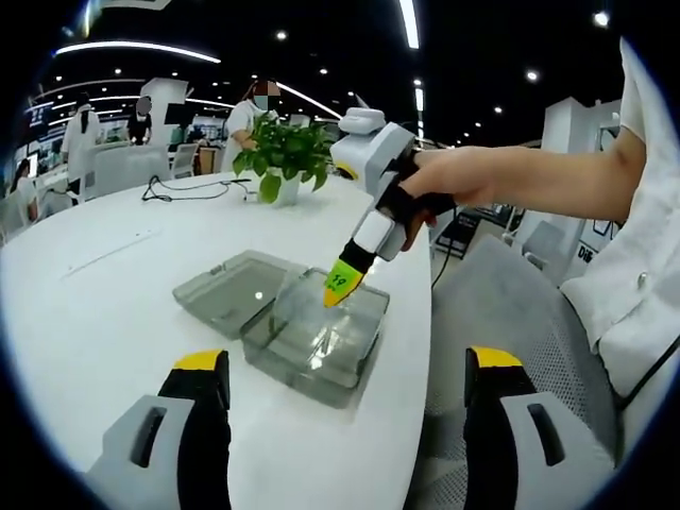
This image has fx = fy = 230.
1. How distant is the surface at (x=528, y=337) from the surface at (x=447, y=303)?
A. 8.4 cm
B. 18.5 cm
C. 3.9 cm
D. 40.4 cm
B. 18.5 cm
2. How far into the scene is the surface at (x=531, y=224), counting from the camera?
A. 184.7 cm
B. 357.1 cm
A. 184.7 cm
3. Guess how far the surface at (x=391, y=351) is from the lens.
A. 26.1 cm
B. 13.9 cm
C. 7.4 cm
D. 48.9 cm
A. 26.1 cm
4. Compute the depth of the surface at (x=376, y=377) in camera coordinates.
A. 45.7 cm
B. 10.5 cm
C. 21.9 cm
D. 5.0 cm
C. 21.9 cm
